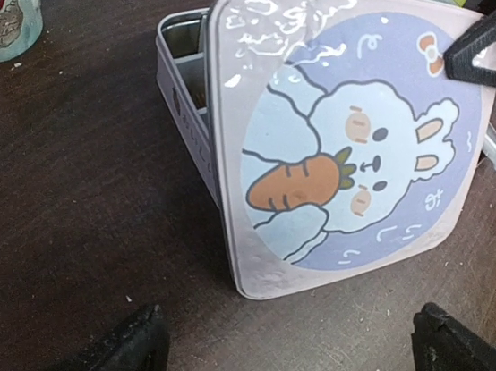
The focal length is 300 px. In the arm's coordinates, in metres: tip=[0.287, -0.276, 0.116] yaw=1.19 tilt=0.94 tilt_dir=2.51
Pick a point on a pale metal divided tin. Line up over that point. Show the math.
Pale metal divided tin: pixel (329, 118)
Spot straight below the gripper: (240, 316)
Gap right in the image ≈ 0.018 m
Gap up in the image ≈ 0.088 m
Image right, in the arm's axes = (cos(yaw), sin(yaw)) = (cos(1.19), sin(1.19)) = (0.372, 0.928)
Image up, in the arm's axes = (-sin(yaw), cos(yaw)) = (-0.928, 0.372)
Move = gap right × image right + gap up × image up = 0.018 × (0.372, 0.928) + 0.088 × (-0.928, 0.372) = (-0.075, 0.049) m
New position = tip + move = (0.287, -0.276) + (-0.075, 0.049) = (0.212, -0.227) m
Distance to move = √((-0.075)² + 0.049²) = 0.090 m
Lined up to begin with (within 0.02 m)? 0.090 ≥ 0.02, so no
